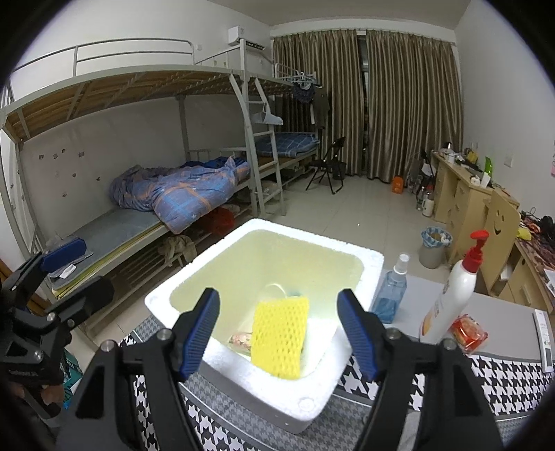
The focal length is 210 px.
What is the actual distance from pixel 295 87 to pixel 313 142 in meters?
1.064

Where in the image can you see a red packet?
(468, 331)

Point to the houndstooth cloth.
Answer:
[486, 375]

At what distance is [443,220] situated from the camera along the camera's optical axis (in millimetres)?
1937

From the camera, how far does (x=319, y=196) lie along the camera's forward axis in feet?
8.891

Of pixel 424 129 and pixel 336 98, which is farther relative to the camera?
pixel 336 98

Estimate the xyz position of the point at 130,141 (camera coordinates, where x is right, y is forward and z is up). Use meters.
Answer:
(-1.483, 1.604, 0.960)

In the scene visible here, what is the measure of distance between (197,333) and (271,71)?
14.479 ft

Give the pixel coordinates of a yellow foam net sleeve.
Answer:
[280,338]

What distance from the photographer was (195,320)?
3.34 inches

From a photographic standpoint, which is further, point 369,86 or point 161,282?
point 369,86

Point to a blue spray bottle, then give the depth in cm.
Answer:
(392, 291), 27.4 cm

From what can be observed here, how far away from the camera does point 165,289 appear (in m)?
0.176

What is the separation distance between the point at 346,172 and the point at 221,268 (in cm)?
371.8

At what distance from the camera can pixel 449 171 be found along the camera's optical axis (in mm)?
1649

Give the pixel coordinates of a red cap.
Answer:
(473, 260)

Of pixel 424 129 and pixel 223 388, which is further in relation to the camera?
pixel 424 129

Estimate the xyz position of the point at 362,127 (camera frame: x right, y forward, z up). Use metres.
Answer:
(1.408, 3.015, 1.820)

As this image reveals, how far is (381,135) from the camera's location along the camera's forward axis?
9.520ft

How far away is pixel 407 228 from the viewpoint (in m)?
1.969

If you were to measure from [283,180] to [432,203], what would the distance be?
206.8 centimetres

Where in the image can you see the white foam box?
(373, 264)

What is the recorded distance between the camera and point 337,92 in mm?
2870
